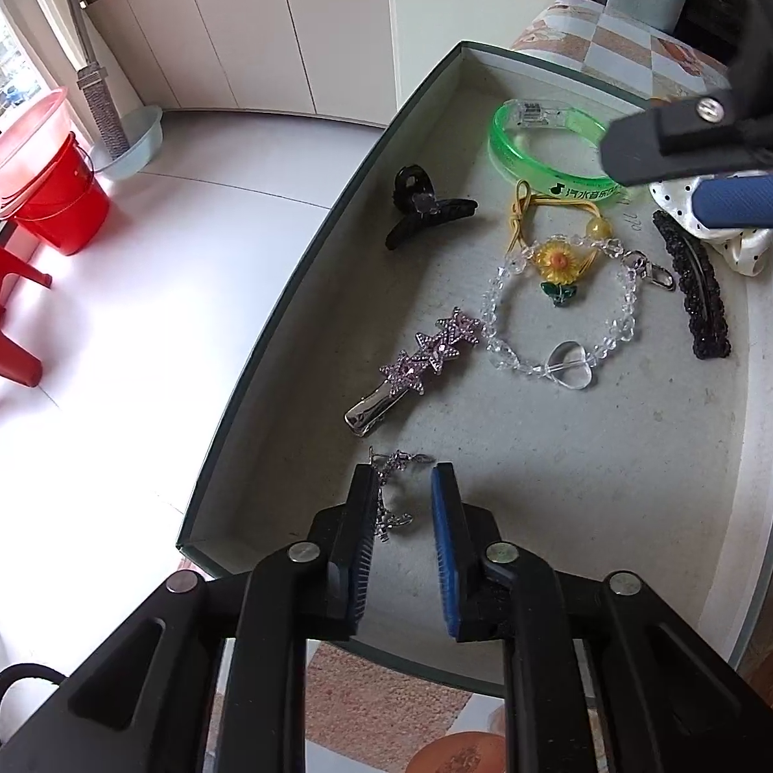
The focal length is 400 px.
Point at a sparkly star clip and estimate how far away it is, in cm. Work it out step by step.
Position in the image: (403, 376)
Opposite edges: (350, 427), (471, 316)
Span in pixels = sqrt((471 - 350)^2 + (427 - 316)^2) = 164 px
Physical span: about 6.2 cm
Distance = focal length * physical span / span in pixels = 400 * 6.2 / 164 = 15.1 cm
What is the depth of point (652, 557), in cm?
12.6
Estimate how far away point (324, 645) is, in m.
0.12
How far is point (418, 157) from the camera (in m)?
0.18
